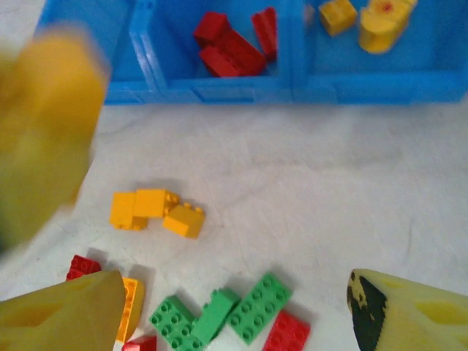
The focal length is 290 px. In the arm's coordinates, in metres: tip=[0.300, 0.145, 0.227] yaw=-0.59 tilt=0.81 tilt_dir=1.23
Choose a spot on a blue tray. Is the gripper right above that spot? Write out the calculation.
Blue tray: pixel (143, 36)
Where the gripper would land: (290, 275)
Error right in the picture ≈ -0.122 m
Error up in the picture ≈ 0.234 m
Picture right, in the arm's axes = (cos(yaw), sin(yaw)) = (cos(-0.59), sin(-0.59)) = (0.831, -0.556)
Picture up, in the arm's axes = (-sin(yaw), cos(yaw)) = (0.556, 0.831)
Move = error right * picture right + error up * picture up = -0.122 * (0.831, -0.556) + 0.234 * (0.556, 0.831) = (0.029, 0.262) m
Target = tip + move = (0.300, 0.145) + (0.029, 0.262) = (0.329, 0.407) m
Distance to move = sqrt(0.029^2 + 0.262^2) = 0.264 m
Lined up (within 0.02 m)? 0.264 >= 0.02, so no
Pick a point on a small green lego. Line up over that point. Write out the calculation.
Small green lego: pixel (268, 296)
Where the gripper would land: (290, 275)
Error right in the picture ≈ -0.021 m
Error up in the picture ≈ -0.019 m
Picture right, in the arm's axes = (cos(yaw), sin(yaw)) = (cos(-0.59), sin(-0.59)) = (0.831, -0.556)
Picture up, in the arm's axes = (-sin(yaw), cos(yaw)) = (0.556, 0.831)
Move = error right * picture right + error up * picture up = -0.021 * (0.831, -0.556) + (-0.019) * (0.556, 0.831) = (-0.028, -0.004) m
Target = tip + move = (0.300, 0.145) + (-0.028, -0.004) = (0.272, 0.141) m
Distance to move = sqrt((-0.028)^2 + (-0.004)^2) = 0.028 m
Lined up already (within 0.02 m)? 0.028 >= 0.02, so no
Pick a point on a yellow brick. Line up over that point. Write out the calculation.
Yellow brick: pixel (184, 221)
Where the gripper would land: (290, 275)
Error right in the picture ≈ -0.106 m
Error up in the picture ≈ 0.058 m
Picture right, in the arm's axes = (cos(yaw), sin(yaw)) = (cos(-0.59), sin(-0.59)) = (0.831, -0.556)
Picture up, in the arm's axes = (-sin(yaw), cos(yaw)) = (0.556, 0.831)
Move = error right * picture right + error up * picture up = -0.106 * (0.831, -0.556) + 0.058 * (0.556, 0.831) = (-0.056, 0.107) m
Target = tip + move = (0.300, 0.145) + (-0.056, 0.107) = (0.244, 0.252) m
Distance to move = sqrt((-0.056)^2 + 0.107^2) = 0.121 m
Lined up already (within 0.02 m)? 0.121 >= 0.02, so no
